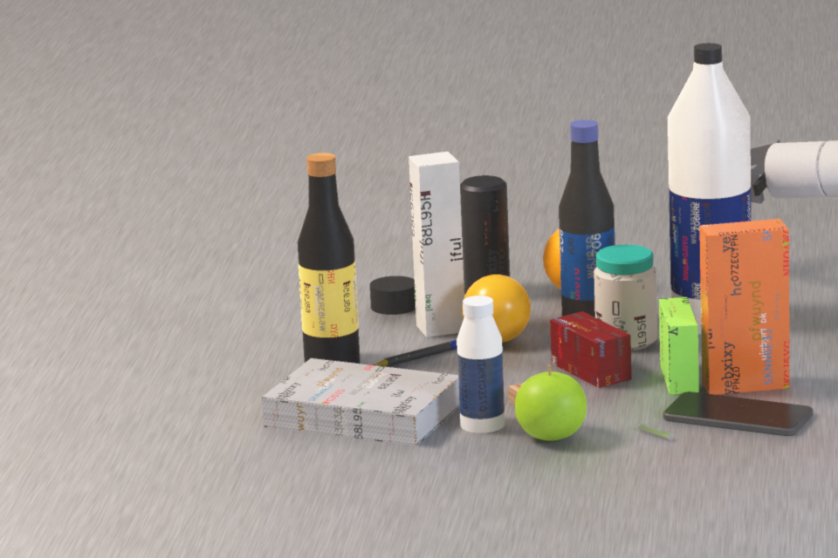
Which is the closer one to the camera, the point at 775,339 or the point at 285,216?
the point at 775,339

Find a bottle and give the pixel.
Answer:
(583, 221)

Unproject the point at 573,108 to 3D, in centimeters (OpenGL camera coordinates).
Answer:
(20.8, 22.9, -437.4)

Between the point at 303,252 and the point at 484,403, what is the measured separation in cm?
29.0

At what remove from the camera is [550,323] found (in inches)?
135.81

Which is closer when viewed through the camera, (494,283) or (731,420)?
(731,420)

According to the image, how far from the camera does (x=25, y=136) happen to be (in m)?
4.360

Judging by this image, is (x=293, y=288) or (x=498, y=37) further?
(x=498, y=37)

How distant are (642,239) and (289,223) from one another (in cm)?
43.6

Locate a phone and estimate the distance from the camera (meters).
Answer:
[738, 413], 3.286 meters

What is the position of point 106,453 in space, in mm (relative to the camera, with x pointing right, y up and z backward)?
(-315, -176, -3279)

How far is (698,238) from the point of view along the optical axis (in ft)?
11.467

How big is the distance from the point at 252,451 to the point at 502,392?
0.258m

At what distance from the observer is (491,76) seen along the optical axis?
454.2 centimetres

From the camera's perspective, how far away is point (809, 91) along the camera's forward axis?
4401 millimetres

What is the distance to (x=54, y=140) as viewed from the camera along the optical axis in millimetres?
4335

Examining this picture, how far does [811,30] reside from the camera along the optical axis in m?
4.698

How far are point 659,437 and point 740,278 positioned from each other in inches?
7.57

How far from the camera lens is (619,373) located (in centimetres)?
340.0
